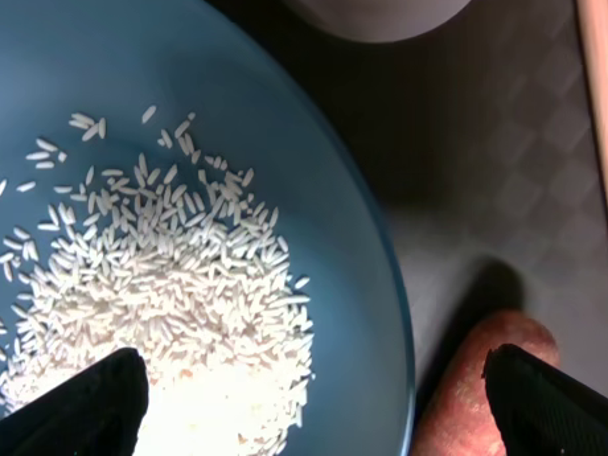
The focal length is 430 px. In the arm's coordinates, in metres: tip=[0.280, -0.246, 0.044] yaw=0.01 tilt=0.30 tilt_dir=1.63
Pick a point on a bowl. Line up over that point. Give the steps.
Bowl: pixel (16, 53)
Where the gripper would land: (312, 305)
Offset right in the image ≈ -0.089 m
Offset up in the image ≈ 0.077 m
Image right, in the arm's axes = (cos(yaw), sin(yaw)) = (cos(0.01), sin(0.01)) = (1.000, 0.010)
Image up, in the arm's axes = (-sin(yaw), cos(yaw)) = (-0.010, 1.000)
Move = offset right × image right + offset up × image up = -0.089 × (1.000, 0.010) + 0.077 × (-0.010, 1.000) = (-0.090, 0.076) m
New position = tip + move = (0.280, -0.246) + (-0.090, 0.076) = (0.190, -0.170) m
Length of the move = √((-0.090)² + 0.076²) = 0.118 m
Lined up before moving (within 0.02 m)? 0.118 ≥ 0.02, so no
